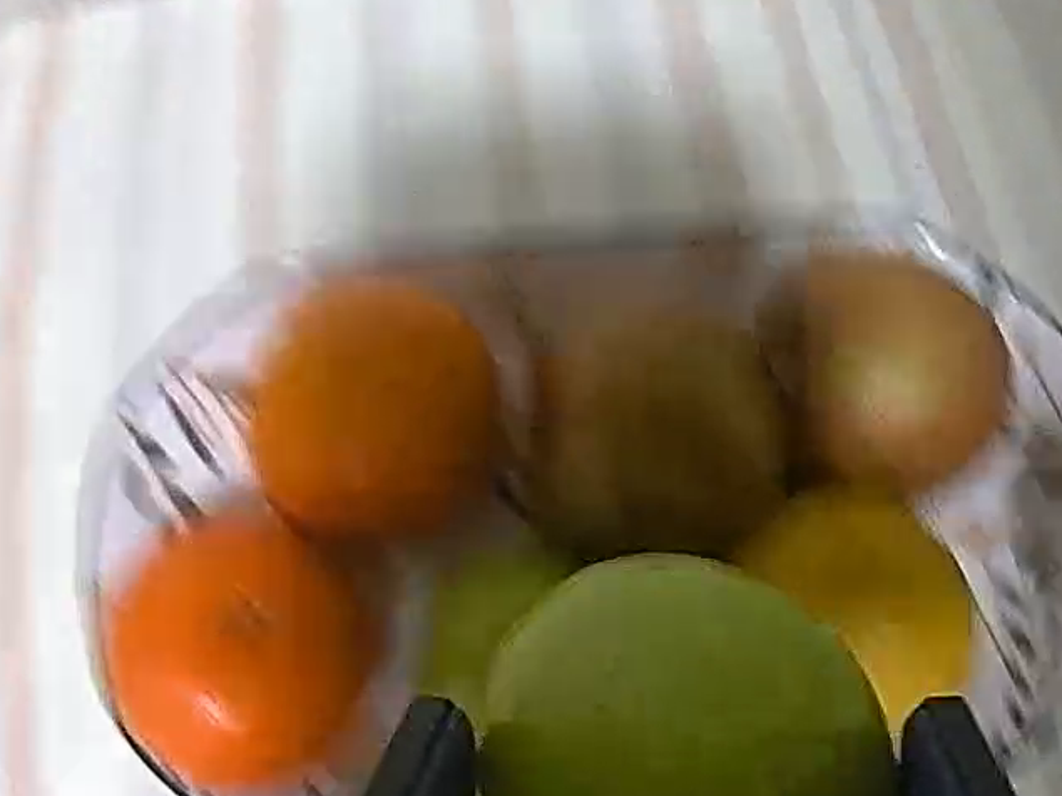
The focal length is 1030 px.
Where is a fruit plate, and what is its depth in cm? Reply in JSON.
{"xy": [1061, 469], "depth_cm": 28.7}
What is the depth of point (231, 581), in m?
0.20
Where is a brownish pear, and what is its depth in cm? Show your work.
Position in the image: (651, 418)
Opposite edges: (529, 434), (790, 427)
Size in pixels = √((790 - 529)² + (434 - 427)²) = 261 px
Actual size ≈ 6.1 cm
Distance = focal length × actual size / size in pixels = 1030 × 6.1 / 261 = 24.1 cm
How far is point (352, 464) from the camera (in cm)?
22.8
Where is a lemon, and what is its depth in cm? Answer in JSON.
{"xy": [868, 594], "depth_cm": 21.5}
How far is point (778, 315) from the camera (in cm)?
24.8
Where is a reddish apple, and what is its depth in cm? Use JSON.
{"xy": [893, 368], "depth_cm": 24.1}
